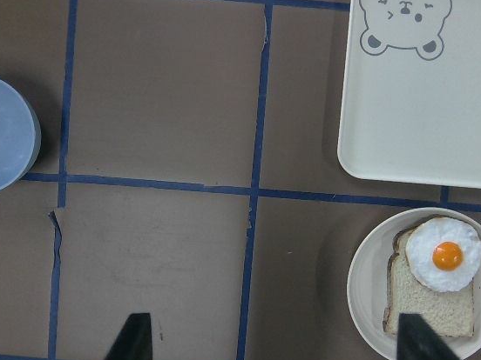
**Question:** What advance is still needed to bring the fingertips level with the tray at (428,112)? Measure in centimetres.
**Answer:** Approx. 35.4 cm.

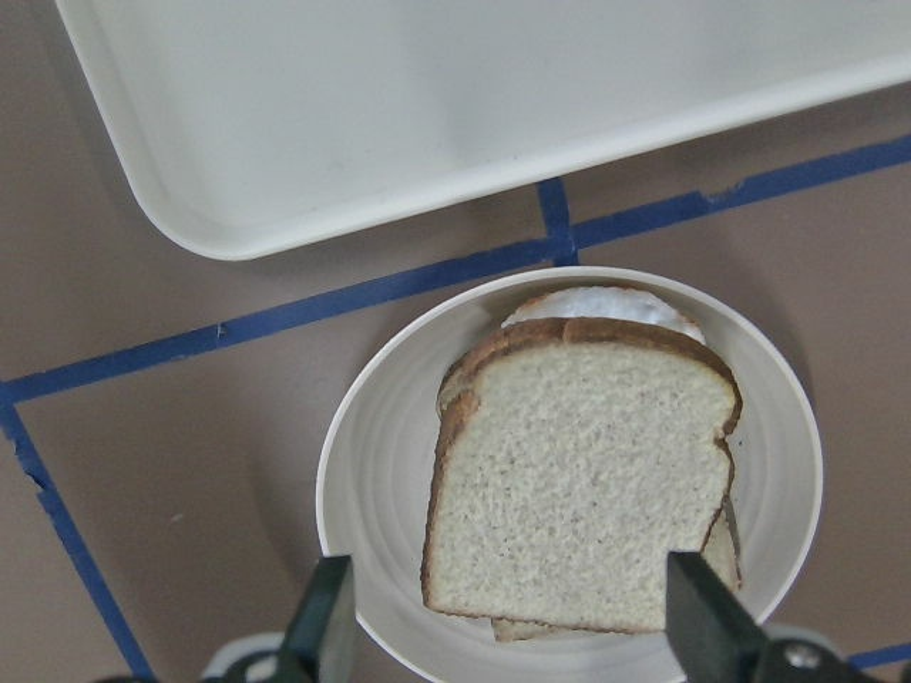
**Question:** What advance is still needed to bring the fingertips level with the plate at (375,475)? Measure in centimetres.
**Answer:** Approx. 11.1 cm.

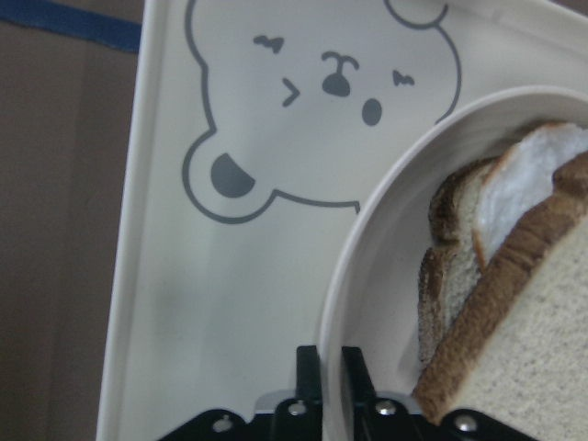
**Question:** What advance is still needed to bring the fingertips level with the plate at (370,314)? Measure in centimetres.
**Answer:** Approx. 1.6 cm.

